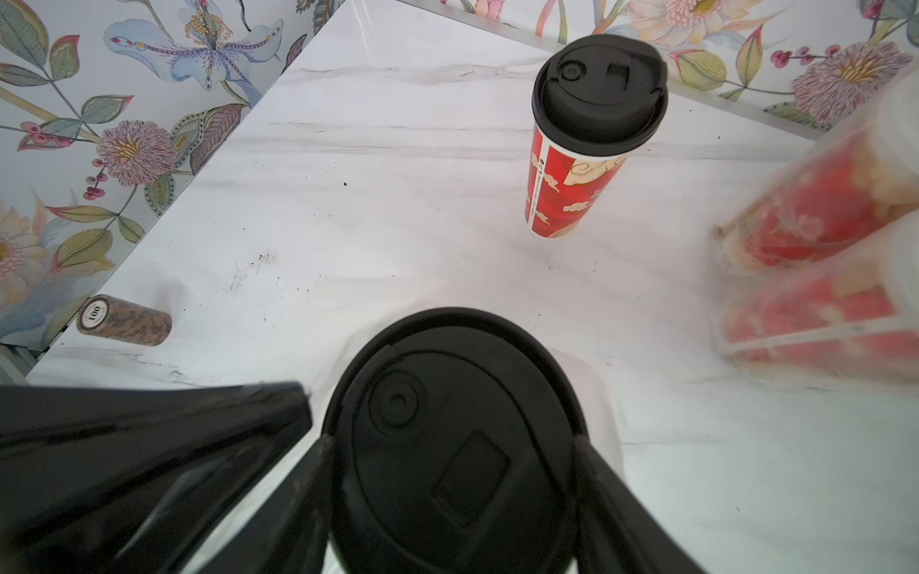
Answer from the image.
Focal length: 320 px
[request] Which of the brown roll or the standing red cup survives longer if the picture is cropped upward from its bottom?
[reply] the standing red cup
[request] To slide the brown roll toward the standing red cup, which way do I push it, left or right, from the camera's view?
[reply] right
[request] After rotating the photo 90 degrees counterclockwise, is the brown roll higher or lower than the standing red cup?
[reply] lower
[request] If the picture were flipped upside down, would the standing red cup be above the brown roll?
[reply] no
